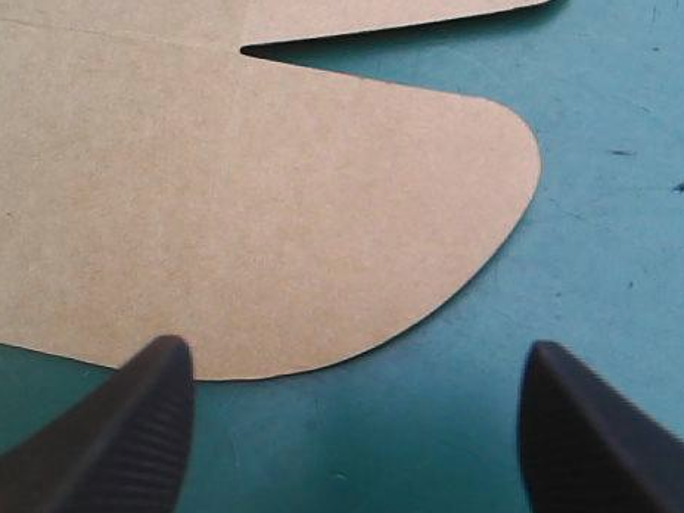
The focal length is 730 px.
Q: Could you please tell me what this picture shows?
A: The picture shows a flat brown piece that looks like cardboard, with a rounded flap, lying on a teal surface, with two blurry dark gripper fingers at the bottom edge.
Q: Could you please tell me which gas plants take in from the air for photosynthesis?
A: Carbon dioxide
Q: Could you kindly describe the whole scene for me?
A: A flat, brown, cardboard-like piece with a rounded flap and a narrow V-shaped gap extends in from the left and top of the view. It lies on a teal surface that has some dark marks and scratches. Two dark, out-of-focus gripper fingers reach in from the bottom corners.
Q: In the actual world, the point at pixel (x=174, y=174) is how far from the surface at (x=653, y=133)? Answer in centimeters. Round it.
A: 14cm or so.
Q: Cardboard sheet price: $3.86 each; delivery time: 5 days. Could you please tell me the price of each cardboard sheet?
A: $3.86 each
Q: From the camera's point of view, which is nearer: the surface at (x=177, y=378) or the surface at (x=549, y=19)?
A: It looks like the surface at (x=177, y=378) is nearer.
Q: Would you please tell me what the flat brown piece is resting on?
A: The flat brown piece is resting on a teal surface.
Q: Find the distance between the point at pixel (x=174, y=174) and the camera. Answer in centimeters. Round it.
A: Somewhere near 22cm.
